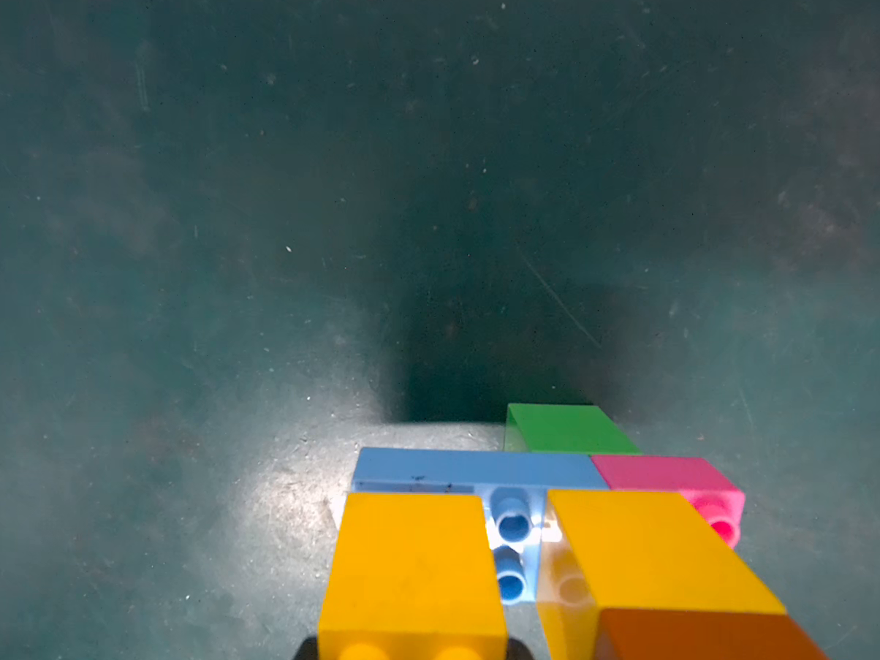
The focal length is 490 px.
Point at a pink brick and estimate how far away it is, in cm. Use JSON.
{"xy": [690, 476], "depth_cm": 12.2}
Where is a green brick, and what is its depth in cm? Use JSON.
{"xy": [544, 428], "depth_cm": 14.9}
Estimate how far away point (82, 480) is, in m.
0.180
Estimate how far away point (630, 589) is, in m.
0.089
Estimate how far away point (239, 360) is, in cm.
16.6
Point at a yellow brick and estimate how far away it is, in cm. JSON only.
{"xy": [412, 629], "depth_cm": 8.0}
